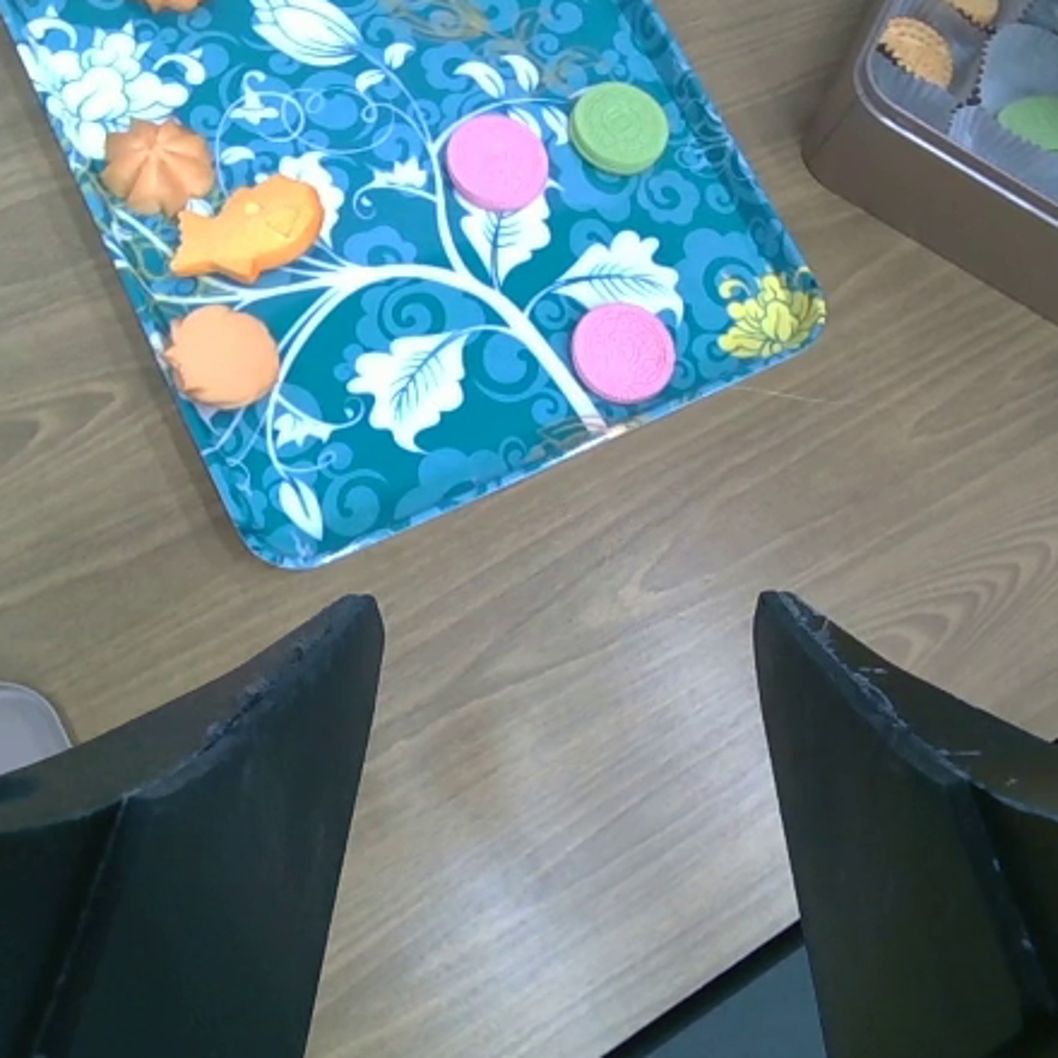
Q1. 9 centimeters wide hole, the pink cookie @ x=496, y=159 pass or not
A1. Yes

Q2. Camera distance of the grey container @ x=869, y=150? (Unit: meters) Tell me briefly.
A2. The grey container @ x=869, y=150 has a depth from the camera of 0.419 meters.

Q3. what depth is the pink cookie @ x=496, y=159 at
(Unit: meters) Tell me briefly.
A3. The depth of the pink cookie @ x=496, y=159 is 0.403 meters.

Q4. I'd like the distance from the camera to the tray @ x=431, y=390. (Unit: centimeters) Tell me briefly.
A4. The tray @ x=431, y=390 sits 37.3 centimeters from the camera.

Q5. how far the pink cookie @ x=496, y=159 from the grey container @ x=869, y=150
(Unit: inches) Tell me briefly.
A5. A string stretched from the pink cookie @ x=496, y=159 to the grey container @ x=869, y=150 would measure 6.6 inches.

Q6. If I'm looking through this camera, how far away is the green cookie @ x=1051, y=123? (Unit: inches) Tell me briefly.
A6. The green cookie @ x=1051, y=123 appears at a camera distance of 18.0 inches.

